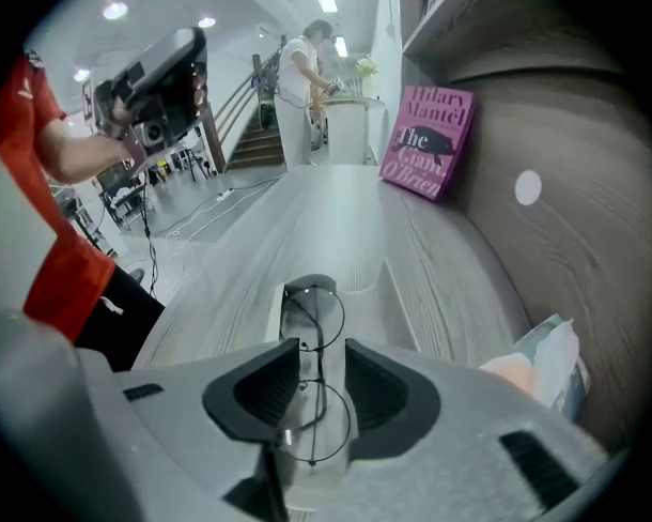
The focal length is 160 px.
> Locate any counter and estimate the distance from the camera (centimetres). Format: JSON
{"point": [341, 125], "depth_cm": 106}
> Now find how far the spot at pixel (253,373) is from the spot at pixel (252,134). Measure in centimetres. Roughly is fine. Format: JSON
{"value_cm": 417}
